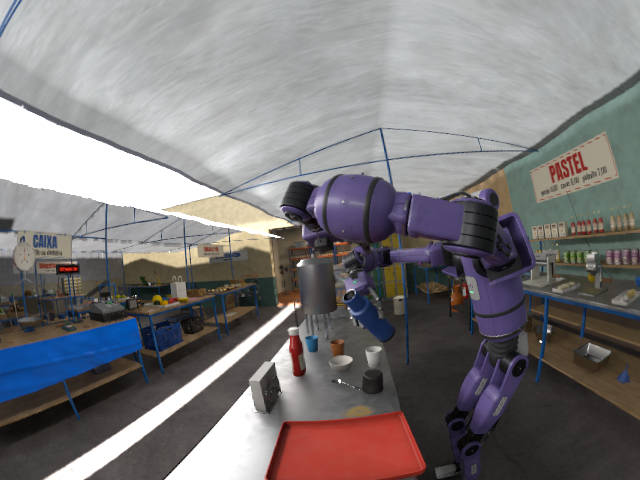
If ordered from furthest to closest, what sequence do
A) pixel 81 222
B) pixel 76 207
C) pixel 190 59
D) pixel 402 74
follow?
1. pixel 81 222
2. pixel 76 207
3. pixel 402 74
4. pixel 190 59

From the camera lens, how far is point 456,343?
2.648 metres

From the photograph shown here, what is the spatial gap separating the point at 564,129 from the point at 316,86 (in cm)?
300.0

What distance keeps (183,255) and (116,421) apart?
282.58 inches

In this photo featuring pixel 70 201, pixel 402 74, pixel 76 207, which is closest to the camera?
pixel 402 74

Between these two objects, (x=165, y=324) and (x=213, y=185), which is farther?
(x=165, y=324)

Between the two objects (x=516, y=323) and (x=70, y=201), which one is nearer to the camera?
(x=516, y=323)

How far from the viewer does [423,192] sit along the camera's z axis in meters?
5.572

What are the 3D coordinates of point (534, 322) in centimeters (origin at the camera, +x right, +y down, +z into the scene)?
(256.3, 98.6, 195.4)

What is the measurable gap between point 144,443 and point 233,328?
3.736 meters

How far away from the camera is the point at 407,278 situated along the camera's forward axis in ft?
21.372

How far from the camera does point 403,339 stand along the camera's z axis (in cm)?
322.4

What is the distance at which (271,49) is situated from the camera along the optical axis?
3.689 ft

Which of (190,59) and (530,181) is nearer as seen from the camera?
(190,59)

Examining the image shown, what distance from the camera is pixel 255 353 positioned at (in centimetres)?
329.0

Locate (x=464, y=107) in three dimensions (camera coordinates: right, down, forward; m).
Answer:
(1.510, -1.385, 1.941)

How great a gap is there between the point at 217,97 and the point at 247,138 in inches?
26.11

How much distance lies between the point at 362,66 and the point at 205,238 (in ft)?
20.732

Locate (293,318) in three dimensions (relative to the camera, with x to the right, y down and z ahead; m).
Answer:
(-0.613, 1.815, 5.359)

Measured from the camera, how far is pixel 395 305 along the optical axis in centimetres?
453.5

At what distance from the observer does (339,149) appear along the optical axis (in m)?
2.946

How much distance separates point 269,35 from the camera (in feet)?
3.301

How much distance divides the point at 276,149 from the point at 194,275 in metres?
6.780
